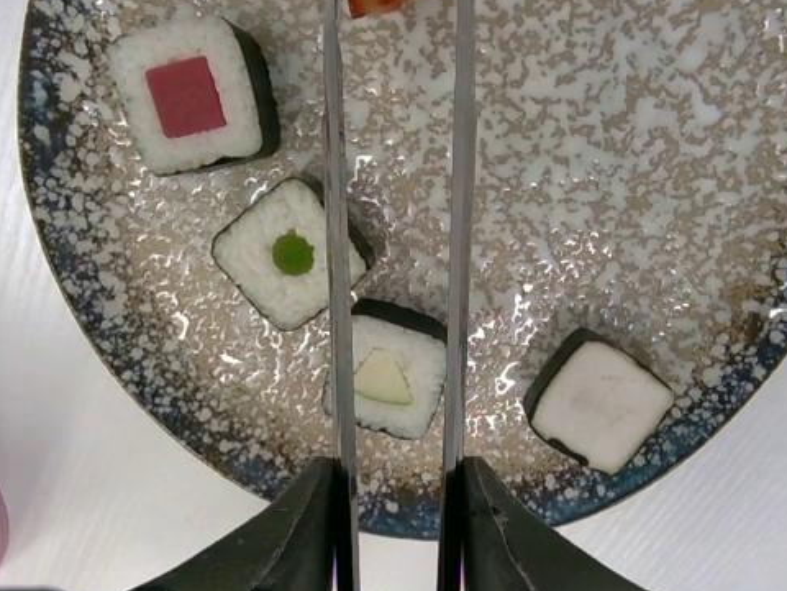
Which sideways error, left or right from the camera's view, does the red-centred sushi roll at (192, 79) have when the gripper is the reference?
left
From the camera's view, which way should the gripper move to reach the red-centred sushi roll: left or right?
left
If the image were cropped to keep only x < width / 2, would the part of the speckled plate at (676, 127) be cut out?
yes
